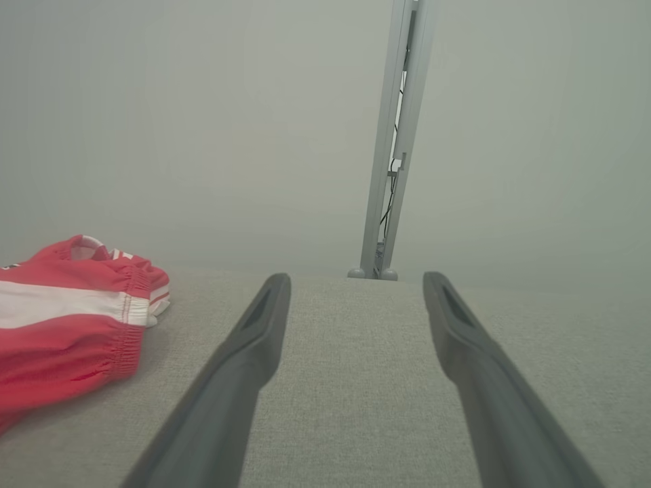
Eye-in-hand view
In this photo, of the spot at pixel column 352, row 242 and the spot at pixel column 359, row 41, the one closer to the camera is the spot at pixel column 359, row 41.
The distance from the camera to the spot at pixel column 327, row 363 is 11.3in.
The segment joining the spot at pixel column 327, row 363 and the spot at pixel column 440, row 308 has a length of 8.7in.
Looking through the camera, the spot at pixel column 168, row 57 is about 23.5in away.
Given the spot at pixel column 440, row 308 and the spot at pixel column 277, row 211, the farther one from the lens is the spot at pixel column 277, row 211.
